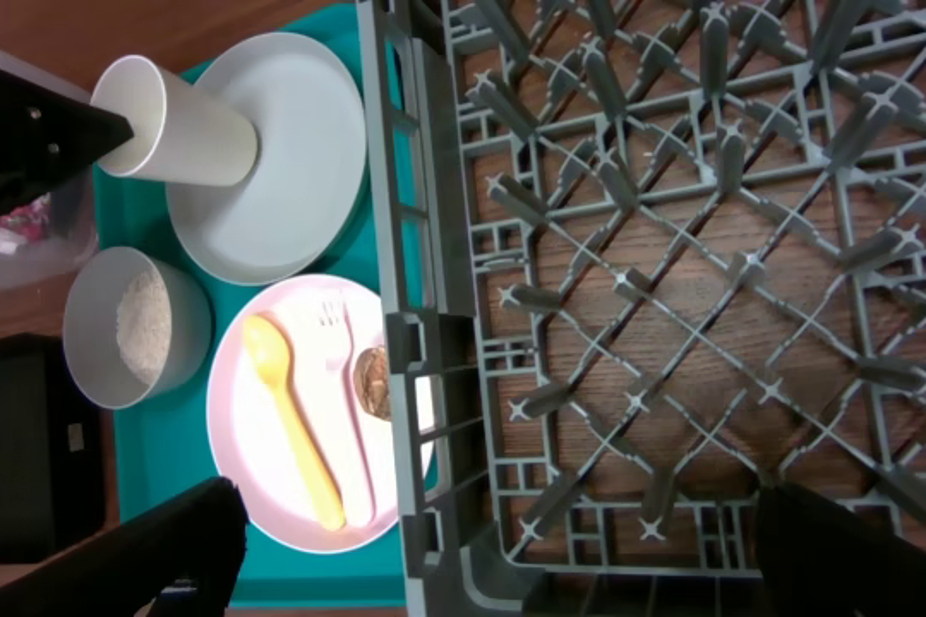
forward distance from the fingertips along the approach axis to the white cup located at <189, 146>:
12 inches.
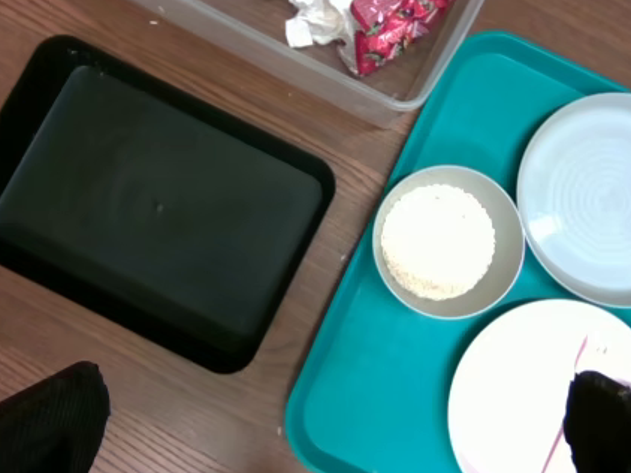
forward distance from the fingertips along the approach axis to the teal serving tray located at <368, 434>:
9 inches.
